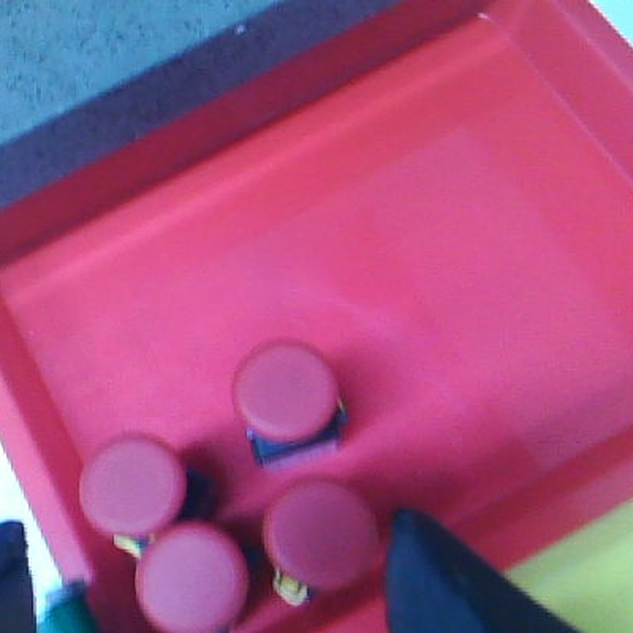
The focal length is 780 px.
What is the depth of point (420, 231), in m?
0.368
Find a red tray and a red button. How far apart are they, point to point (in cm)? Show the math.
Red tray: pixel (481, 222), depth ≈ 36.6 cm
Red button: pixel (320, 529), depth ≈ 26.0 cm
Offset across the image ≈ 15.1 cm
Depth offset = 36.6 - 26.0 = 10.6 cm
Total distance = √(offset across the image² + depth offset²) = √(15.1² + 10.6²) = 18.4 cm
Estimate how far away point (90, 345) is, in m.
0.371
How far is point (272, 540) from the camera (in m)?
0.261
